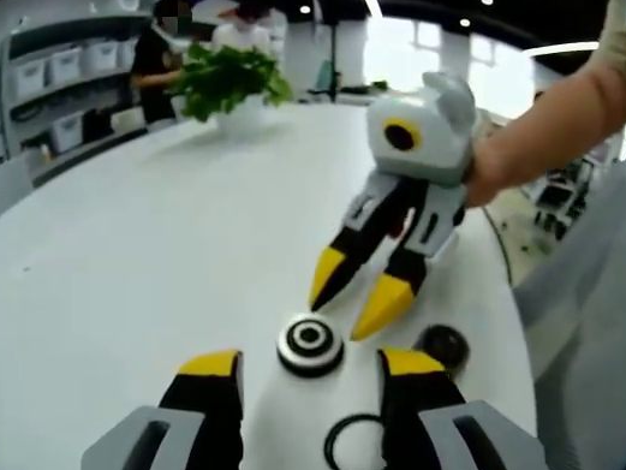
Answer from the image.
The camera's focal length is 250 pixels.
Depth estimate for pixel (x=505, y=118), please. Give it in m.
3.470 m.
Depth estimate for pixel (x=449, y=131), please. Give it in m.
0.140 m.
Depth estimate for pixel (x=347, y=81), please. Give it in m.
4.265 m.
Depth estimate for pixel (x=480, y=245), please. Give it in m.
0.270 m.
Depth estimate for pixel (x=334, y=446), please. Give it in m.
0.108 m.
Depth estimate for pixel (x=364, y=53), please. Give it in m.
3.901 m.
